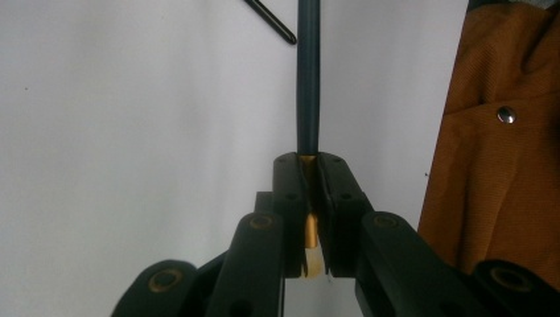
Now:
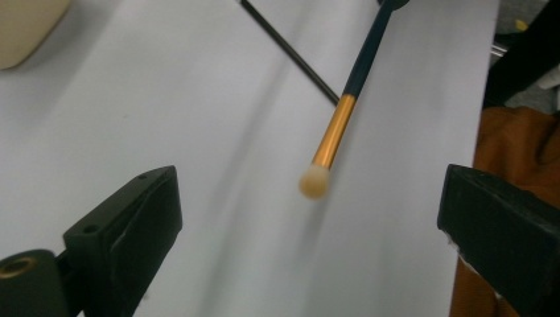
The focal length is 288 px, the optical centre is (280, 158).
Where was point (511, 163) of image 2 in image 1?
[494, 76]
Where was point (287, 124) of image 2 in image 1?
[232, 73]
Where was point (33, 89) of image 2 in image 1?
out of view
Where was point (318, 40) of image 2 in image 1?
out of view
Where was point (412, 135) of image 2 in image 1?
[382, 65]
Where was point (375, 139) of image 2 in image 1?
[339, 76]
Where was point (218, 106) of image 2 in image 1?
[145, 61]
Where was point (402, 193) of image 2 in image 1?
[370, 136]
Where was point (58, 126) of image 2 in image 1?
out of view
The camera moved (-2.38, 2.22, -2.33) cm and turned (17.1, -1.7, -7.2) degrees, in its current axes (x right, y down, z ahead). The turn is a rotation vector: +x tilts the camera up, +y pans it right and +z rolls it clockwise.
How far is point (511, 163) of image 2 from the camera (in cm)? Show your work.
Match in image 1: (494, 76)
Lens distortion: small
Without the rotation = (494, 76) rotated by (-17.1, 1.7, 7.2) degrees = (505, 191)
Parallax in y = 191 − 163 = 28 px
Pixels from centre = 191 − 158 = 33 px
Depth = (focal length × move down − pixels from centre × move ahead) ÷ parallax = (288 × 2.22 − 33 × (-2.33)) ÷ 28 = (639.36 − (-76.89)) ÷ 28 = 716.25 ÷ 28 = 25.6 cm
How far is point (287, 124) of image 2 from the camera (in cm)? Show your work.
Match in image 1: (232, 73)
Lens distortion: small
Without the rotation = (232, 73) rotated by (-17.1, 1.7, 7.2) degrees = (248, 157)
Parallax in x = 248 − 287 = -39 px
Pixels from centre = 248 − 280 = -32 px
Depth = (focal length × move right − pixels from centre × move ahead) ÷ parallax = (288 × (-2.38) − (-32) × (-2.33)) ÷ (-39) = (-685.44 − 74.56) ÷ (-39) = -760 ÷ (-39) = 19.5 cm
